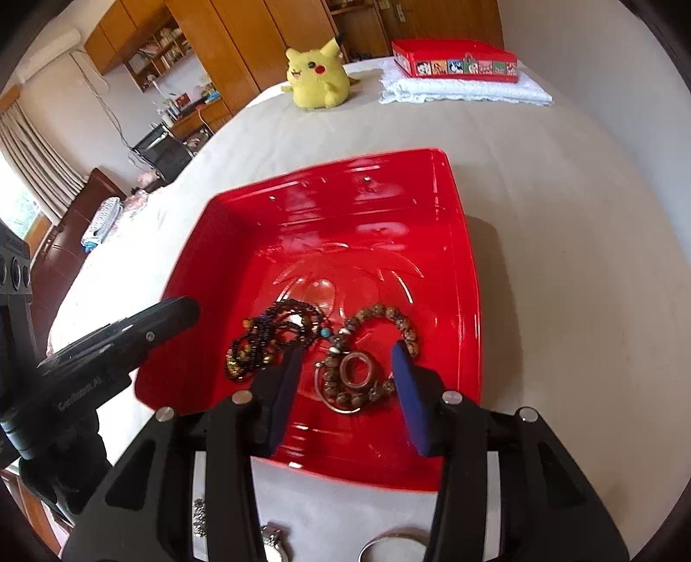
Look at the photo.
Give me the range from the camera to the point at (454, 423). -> ~6.4 centimeters
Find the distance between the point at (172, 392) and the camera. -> ~19.3 centimeters
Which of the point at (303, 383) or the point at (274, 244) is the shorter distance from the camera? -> the point at (303, 383)
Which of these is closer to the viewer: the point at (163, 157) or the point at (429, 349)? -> the point at (429, 349)
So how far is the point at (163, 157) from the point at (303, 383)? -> ~250.3 centimeters
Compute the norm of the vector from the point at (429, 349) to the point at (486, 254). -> ~9.5 centimeters
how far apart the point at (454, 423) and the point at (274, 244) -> ~26.0 centimeters
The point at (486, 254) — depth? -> ~20.1 centimeters
